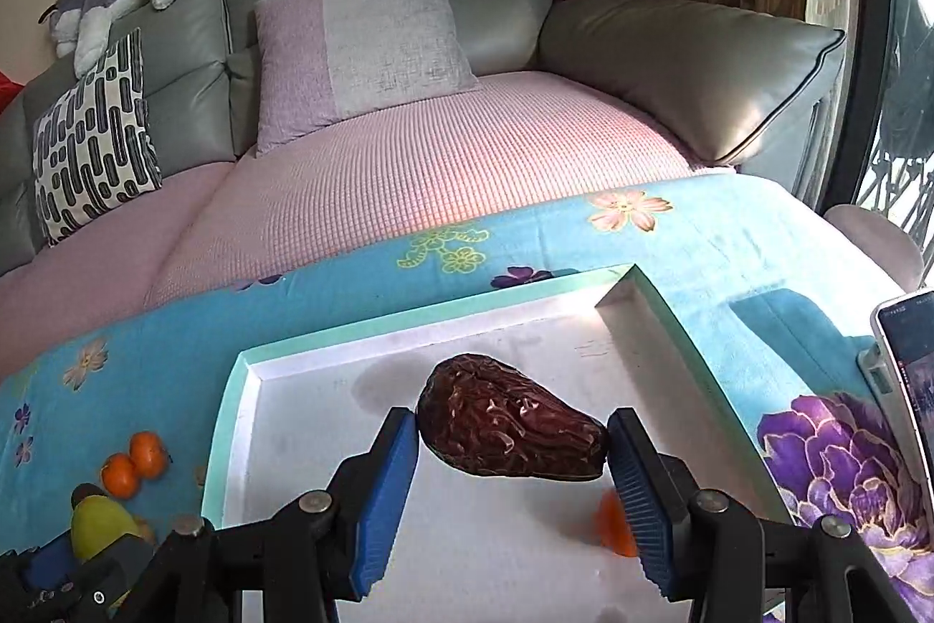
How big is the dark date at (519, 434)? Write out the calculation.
Physical size ≈ 5.2 cm
Opposite edges: (423, 388), (600, 473)
Apparent size = √((600 - 423)² + (473 - 388)²) = 196 px
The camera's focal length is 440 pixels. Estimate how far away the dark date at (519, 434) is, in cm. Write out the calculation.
Depth = focal length · physical size / apparent size = 440 · 5.2 / 196 = 11.7 cm
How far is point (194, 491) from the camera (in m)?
0.225
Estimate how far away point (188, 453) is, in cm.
24.7
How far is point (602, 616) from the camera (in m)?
0.164
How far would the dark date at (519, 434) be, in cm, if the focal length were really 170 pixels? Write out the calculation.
Depth = focal length · physical size / apparent size = 170 · 5.2 / 196 = 4.5 cm
